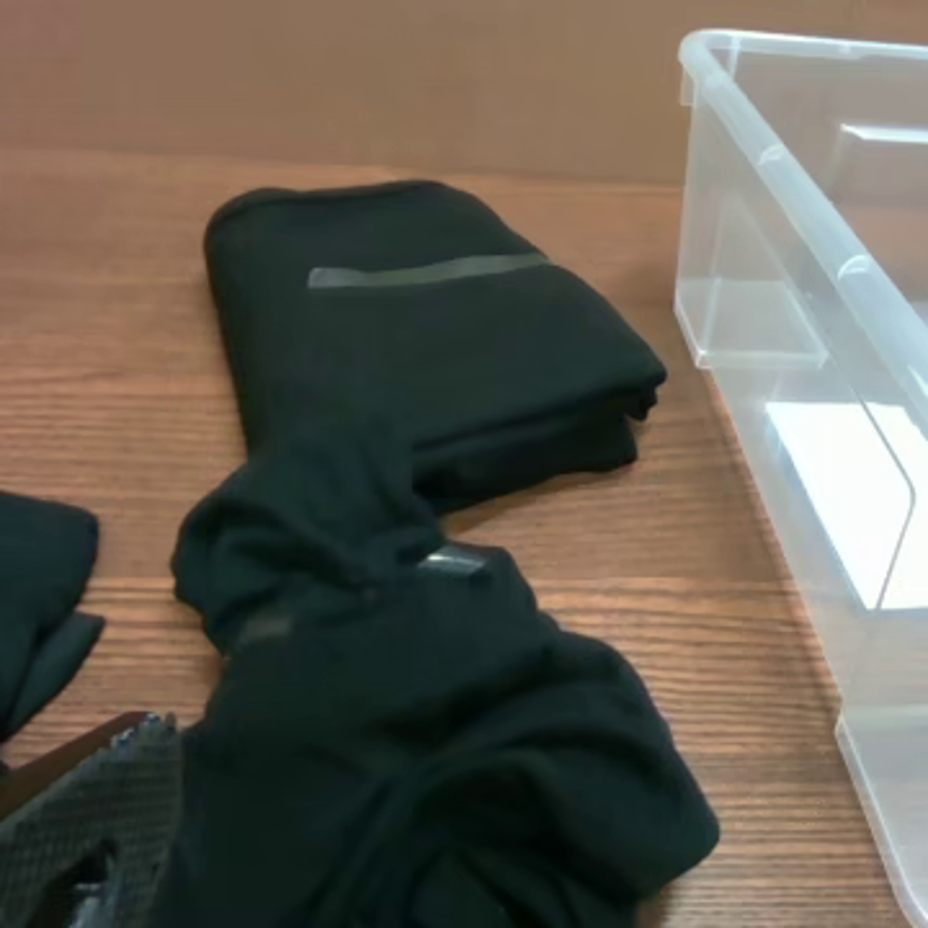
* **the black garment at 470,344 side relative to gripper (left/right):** Left.
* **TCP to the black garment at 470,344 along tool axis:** 10.0 in.
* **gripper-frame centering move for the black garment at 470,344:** 1.8 in left and 1.2 in down.
